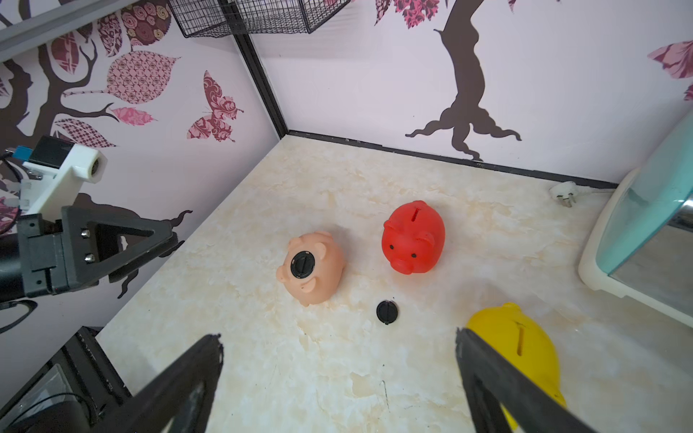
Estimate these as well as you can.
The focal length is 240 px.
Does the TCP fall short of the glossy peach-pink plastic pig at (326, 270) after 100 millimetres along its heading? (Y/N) Y.
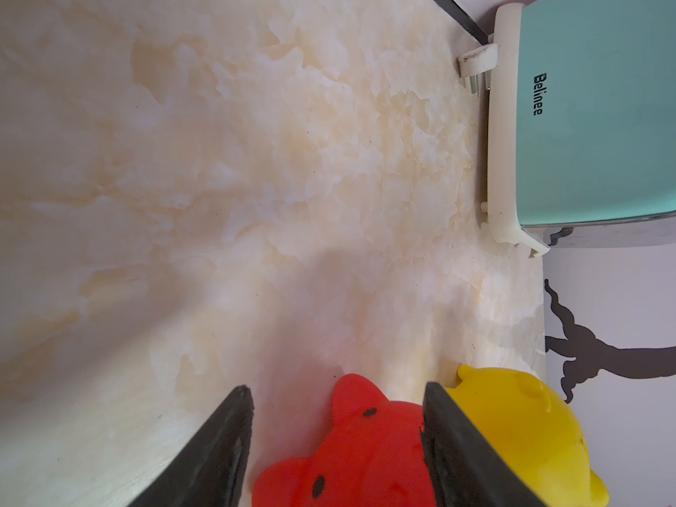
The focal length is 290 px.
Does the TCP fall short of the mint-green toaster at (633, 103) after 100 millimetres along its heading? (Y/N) Y.
